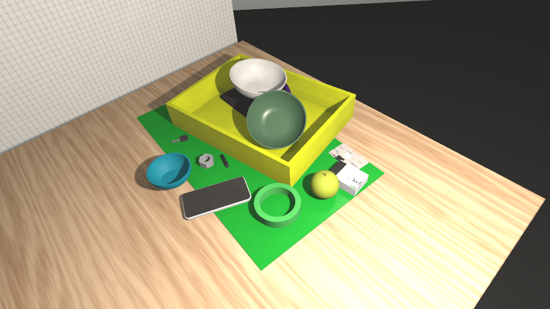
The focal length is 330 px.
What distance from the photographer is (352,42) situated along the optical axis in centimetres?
256.3

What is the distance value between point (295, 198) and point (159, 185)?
0.981 ft

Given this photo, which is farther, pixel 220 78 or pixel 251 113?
pixel 220 78

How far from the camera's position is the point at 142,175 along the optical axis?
801mm

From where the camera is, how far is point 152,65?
3.618ft

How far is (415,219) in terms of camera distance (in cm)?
67.6

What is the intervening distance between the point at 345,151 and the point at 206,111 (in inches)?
16.27

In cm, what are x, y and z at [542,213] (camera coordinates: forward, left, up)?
(145.2, -118.3, -25.9)

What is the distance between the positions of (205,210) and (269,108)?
317 millimetres

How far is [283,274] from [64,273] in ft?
1.402

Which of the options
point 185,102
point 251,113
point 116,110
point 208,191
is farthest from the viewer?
point 116,110

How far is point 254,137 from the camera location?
82.3 centimetres

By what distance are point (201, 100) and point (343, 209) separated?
0.522 metres

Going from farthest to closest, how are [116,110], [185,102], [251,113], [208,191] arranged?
[116,110] → [185,102] → [251,113] → [208,191]

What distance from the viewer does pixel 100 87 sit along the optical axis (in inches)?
40.25

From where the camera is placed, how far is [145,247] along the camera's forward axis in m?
0.666

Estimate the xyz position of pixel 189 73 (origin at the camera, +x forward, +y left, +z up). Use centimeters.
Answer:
(110.5, 28.6, 27.3)

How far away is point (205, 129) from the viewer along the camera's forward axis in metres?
0.818

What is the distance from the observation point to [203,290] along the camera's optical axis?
0.600 meters

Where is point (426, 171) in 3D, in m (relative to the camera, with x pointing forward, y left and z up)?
(0.762, -0.352, -0.039)

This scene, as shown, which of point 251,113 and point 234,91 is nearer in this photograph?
point 251,113

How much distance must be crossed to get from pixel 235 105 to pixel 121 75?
402mm

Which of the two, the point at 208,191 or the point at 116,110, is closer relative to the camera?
the point at 208,191
